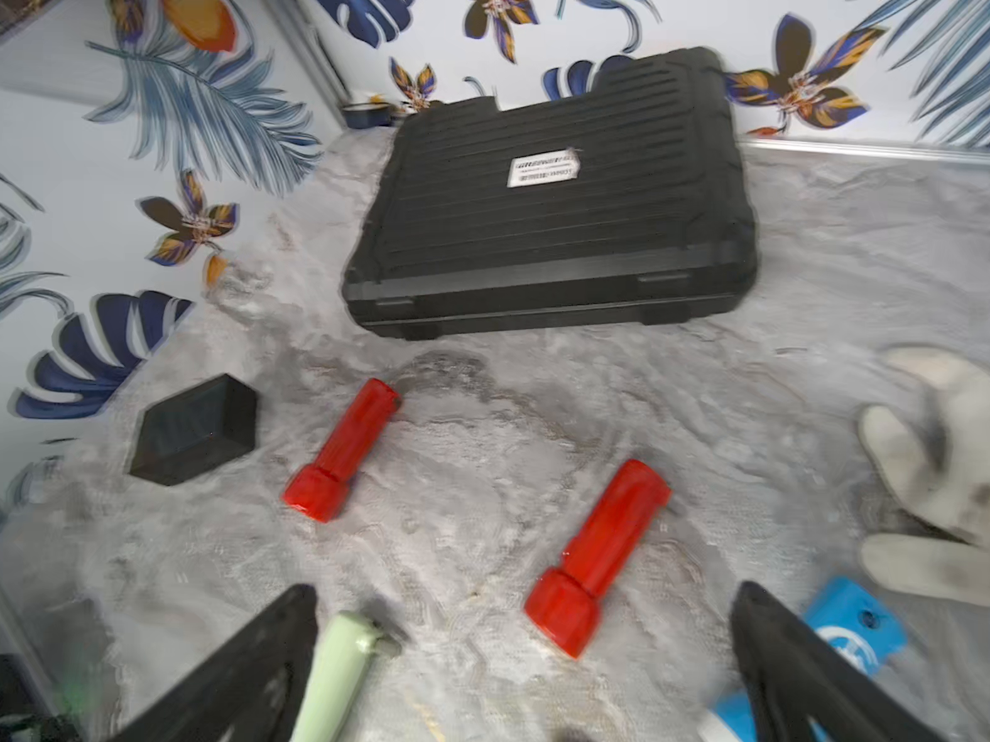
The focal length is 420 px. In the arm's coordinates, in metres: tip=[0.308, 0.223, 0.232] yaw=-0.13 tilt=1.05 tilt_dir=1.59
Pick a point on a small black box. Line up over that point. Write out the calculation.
Small black box: pixel (200, 427)
Where the gripper would land: (610, 643)
Gap right in the image ≈ -0.377 m
Gap up in the image ≈ 0.165 m
Image right, in the arm's axes = (cos(yaw), sin(yaw)) = (cos(-0.13), sin(-0.13)) = (0.992, -0.130)
Image up, in the arm's axes = (-sin(yaw), cos(yaw)) = (0.130, 0.992)
Move = gap right × image right + gap up × image up = -0.377 × (0.992, -0.130) + 0.165 × (0.130, 0.992) = (-0.353, 0.213) m
Goal = tip + move = (0.308, 0.223) + (-0.353, 0.213) = (-0.045, 0.436) m
Length of the move = √((-0.353)² + 0.213²) = 0.412 m
Lined up before the move (within 0.02 m)? 0.412 ≥ 0.02, so no
